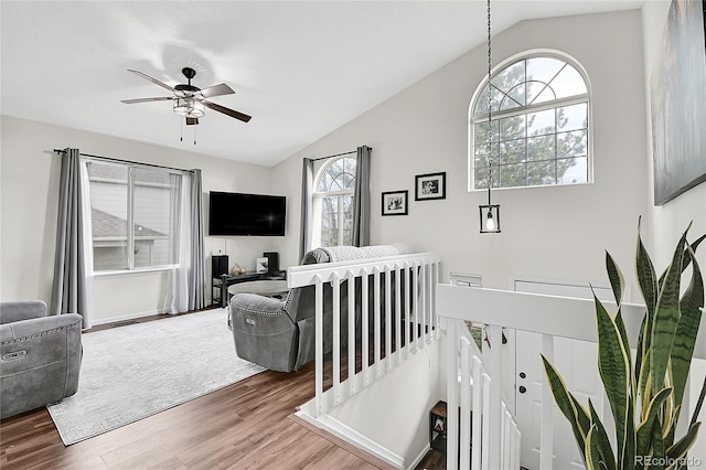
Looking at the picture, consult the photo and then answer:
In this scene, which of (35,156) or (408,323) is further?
(35,156)

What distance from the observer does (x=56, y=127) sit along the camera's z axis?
4133 millimetres

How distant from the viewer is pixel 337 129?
205 inches

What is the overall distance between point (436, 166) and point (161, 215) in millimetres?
4280

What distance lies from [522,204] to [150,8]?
3.81 m

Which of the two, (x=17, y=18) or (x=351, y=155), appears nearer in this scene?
(x=17, y=18)

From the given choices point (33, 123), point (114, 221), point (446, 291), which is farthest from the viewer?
point (114, 221)

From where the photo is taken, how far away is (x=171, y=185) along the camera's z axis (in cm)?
527

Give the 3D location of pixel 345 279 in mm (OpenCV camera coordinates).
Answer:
(-56, 348, 2547)

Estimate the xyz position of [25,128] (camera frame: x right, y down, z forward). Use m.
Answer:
(-3.91, -1.27, 3.91)

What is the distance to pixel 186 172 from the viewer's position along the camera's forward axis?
534cm

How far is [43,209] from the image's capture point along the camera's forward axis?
160 inches

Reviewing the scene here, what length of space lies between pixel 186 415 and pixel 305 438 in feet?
2.94

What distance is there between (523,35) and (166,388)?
192 inches

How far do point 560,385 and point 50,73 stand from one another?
4.64 metres

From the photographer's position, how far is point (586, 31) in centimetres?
318

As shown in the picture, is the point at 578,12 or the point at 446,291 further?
the point at 578,12

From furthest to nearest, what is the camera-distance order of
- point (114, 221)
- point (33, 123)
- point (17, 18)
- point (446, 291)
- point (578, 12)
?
point (114, 221)
point (33, 123)
point (578, 12)
point (17, 18)
point (446, 291)

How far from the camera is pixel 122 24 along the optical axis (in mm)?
2723

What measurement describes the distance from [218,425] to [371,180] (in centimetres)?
346

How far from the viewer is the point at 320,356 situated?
2291mm

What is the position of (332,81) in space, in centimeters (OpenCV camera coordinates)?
(-25, -188, 400)

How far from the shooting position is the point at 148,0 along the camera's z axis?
8.33ft
